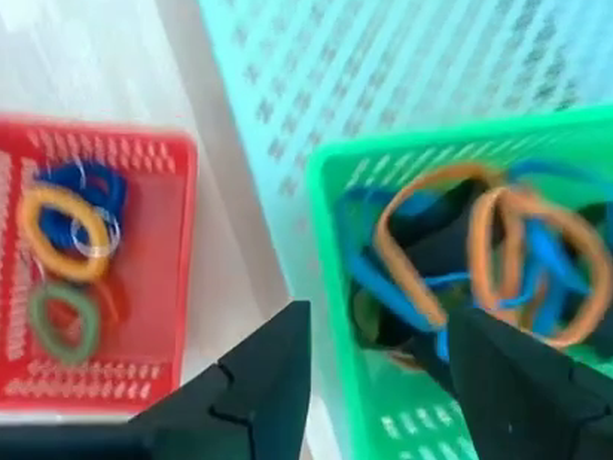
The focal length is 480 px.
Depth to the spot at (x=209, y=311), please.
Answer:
about 32.4 centimeters
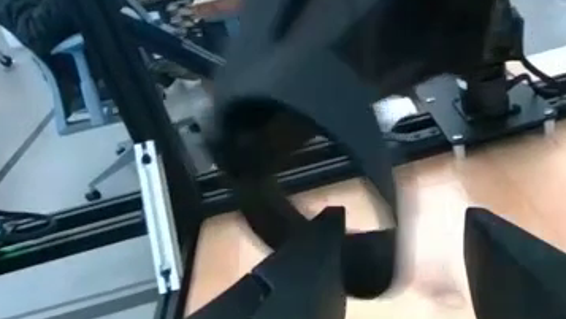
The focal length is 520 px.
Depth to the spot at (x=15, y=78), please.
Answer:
about 500.2 centimeters
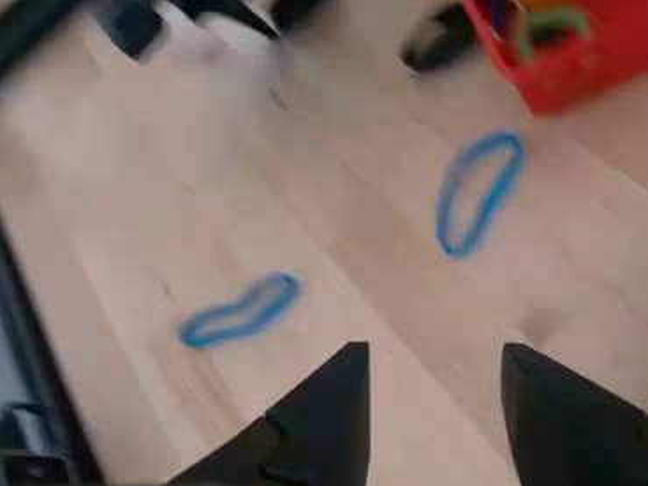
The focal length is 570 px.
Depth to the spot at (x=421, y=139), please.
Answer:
about 34.3 centimeters
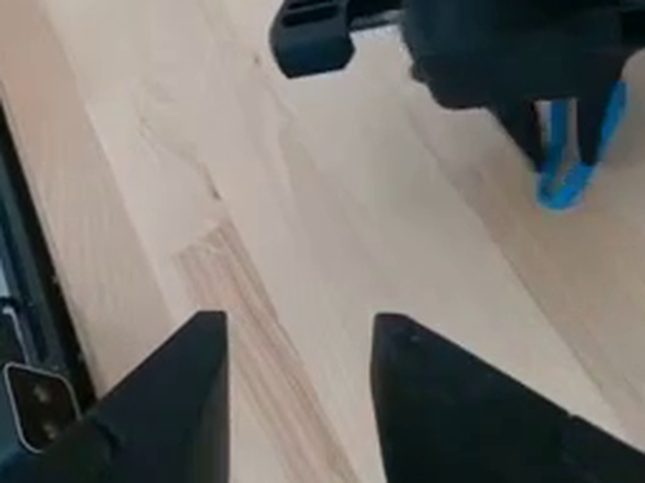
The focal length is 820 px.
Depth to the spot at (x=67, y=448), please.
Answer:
about 6.6 centimeters
